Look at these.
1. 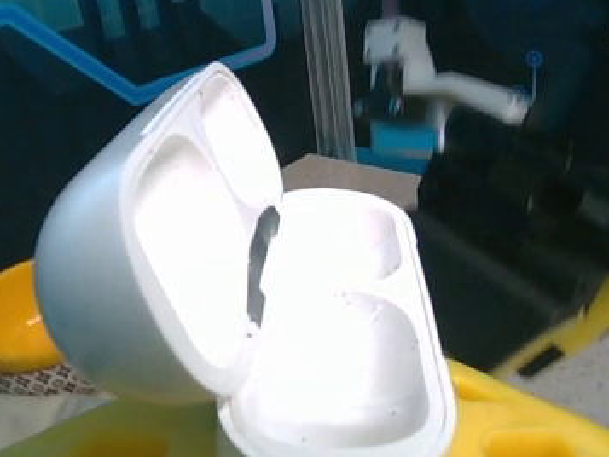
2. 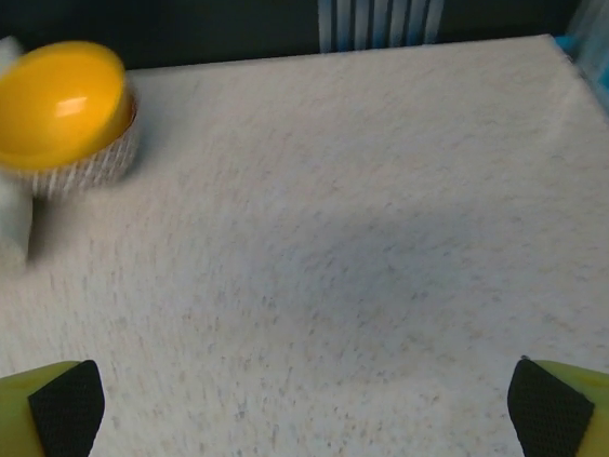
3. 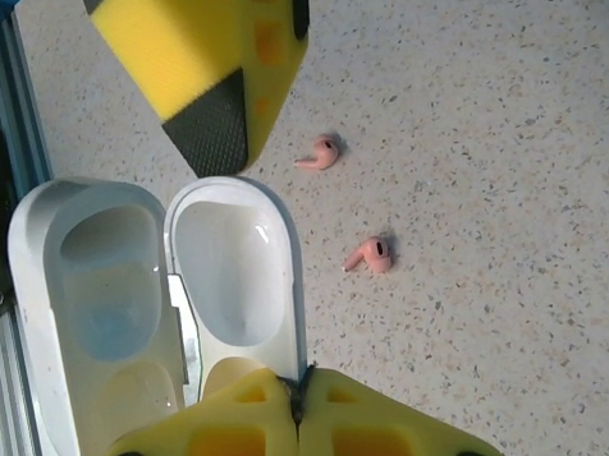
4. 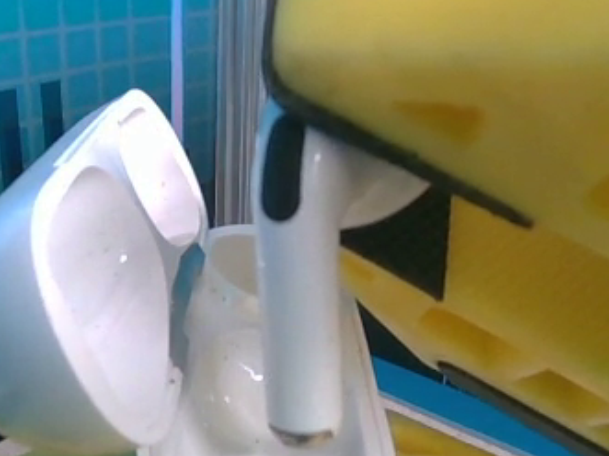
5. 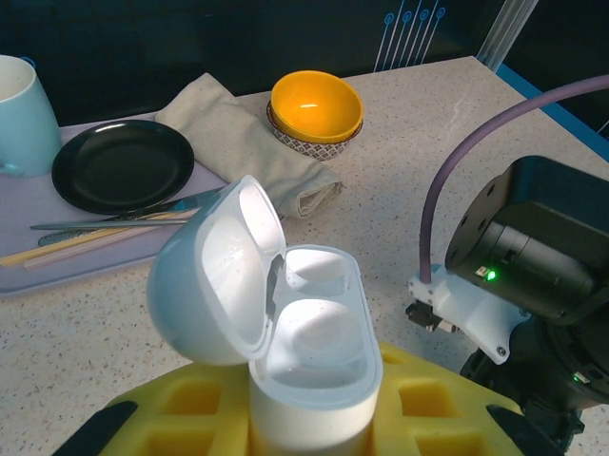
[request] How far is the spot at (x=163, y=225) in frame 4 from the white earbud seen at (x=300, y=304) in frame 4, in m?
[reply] 0.029 meters
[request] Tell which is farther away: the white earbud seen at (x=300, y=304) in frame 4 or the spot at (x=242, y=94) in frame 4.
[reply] The spot at (x=242, y=94) in frame 4
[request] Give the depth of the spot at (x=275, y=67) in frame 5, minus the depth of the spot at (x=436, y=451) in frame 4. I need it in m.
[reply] 0.484 meters
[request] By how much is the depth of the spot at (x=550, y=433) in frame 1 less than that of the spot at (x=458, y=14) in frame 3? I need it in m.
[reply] 0.251 meters
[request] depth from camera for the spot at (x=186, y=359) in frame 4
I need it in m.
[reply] 0.064 meters
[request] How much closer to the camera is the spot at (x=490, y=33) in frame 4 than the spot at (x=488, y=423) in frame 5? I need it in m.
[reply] 0.022 meters
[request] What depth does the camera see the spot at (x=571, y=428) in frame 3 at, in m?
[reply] 0.251 meters
